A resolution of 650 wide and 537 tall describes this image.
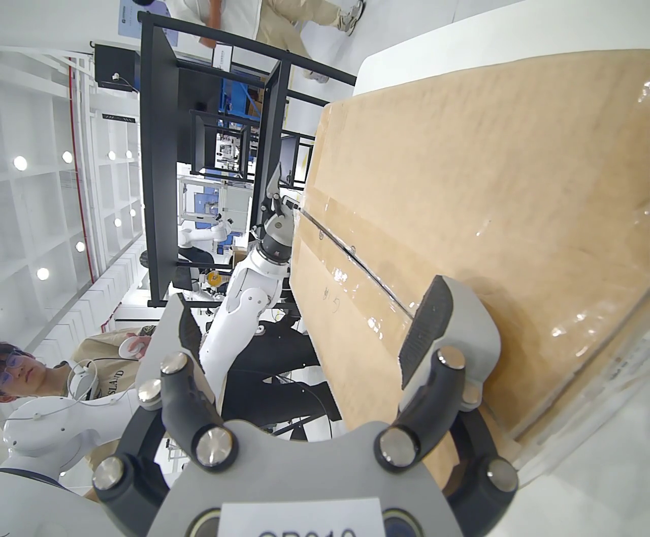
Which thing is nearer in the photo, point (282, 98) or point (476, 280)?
point (476, 280)

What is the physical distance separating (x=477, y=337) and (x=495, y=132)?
0.241 ft

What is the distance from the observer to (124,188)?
4.73m

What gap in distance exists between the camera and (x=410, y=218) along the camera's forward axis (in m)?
0.13

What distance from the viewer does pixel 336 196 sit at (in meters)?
0.21

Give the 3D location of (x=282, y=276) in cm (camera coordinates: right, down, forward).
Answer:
(-6.5, 1.9, 47.2)

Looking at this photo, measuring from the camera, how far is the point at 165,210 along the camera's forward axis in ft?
2.62

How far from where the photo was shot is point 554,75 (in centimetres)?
6.6

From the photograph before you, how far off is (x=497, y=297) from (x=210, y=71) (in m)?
1.24

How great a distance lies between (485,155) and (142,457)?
0.14 m

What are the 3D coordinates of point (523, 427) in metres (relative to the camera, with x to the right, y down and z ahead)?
(0.065, 0.049, 0.072)

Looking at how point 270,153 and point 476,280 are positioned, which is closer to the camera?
point 476,280

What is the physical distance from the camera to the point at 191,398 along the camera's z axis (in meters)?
0.07

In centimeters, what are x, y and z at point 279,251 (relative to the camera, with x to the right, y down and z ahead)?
(-6.7, -2.8, 44.1)

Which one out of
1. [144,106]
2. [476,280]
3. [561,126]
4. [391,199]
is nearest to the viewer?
[561,126]

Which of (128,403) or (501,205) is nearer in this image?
(501,205)

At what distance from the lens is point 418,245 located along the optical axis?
12.0cm

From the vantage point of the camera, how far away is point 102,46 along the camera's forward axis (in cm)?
277.4

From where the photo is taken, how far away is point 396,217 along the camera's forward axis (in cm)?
13.7

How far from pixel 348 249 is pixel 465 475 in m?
0.15

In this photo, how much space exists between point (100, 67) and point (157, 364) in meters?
4.73

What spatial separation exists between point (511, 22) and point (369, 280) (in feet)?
1.07

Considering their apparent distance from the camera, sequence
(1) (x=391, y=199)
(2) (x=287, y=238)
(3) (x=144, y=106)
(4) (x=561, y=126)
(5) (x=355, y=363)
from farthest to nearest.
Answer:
1. (3) (x=144, y=106)
2. (2) (x=287, y=238)
3. (5) (x=355, y=363)
4. (1) (x=391, y=199)
5. (4) (x=561, y=126)
